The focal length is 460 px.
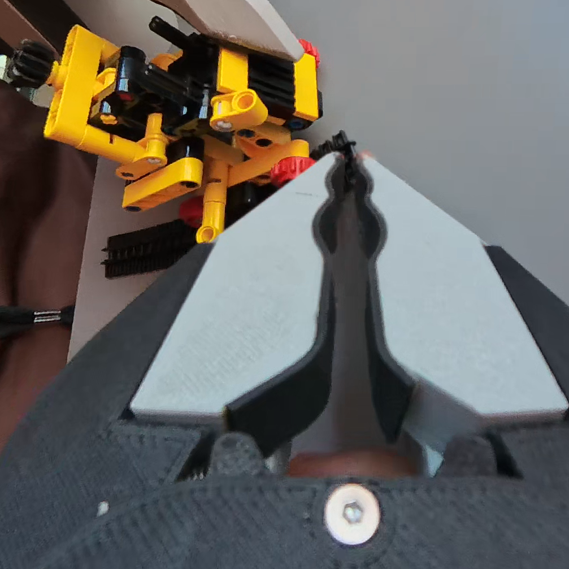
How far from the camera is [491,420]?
64mm

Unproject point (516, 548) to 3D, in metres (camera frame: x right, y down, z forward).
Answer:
(0.025, 0.027, 0.050)

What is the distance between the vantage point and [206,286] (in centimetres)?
8.9

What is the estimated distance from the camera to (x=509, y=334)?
0.074m

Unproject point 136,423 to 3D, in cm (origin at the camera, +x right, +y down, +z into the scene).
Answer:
(-1.9, 1.8, 7.1)

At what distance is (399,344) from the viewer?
0.075m

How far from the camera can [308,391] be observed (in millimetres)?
75

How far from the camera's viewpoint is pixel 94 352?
0.266 ft

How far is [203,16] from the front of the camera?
11.6cm

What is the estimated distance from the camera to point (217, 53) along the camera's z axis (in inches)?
5.12

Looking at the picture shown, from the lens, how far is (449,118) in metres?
0.128
